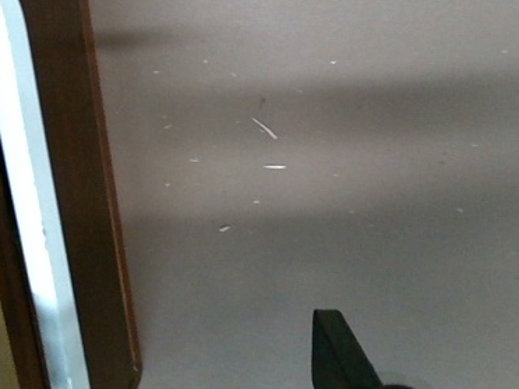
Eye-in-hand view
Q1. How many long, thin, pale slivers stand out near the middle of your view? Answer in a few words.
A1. Two slivers

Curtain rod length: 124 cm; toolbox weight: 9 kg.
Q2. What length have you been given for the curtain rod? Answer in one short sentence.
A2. The curtain rod is 124 cm long.

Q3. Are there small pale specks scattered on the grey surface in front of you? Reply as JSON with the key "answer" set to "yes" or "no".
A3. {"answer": "yes"}

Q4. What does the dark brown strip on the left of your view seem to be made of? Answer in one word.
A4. Wood

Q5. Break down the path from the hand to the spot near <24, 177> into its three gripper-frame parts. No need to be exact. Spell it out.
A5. left by four centimetres; up by five centimetres; back by one centimetre

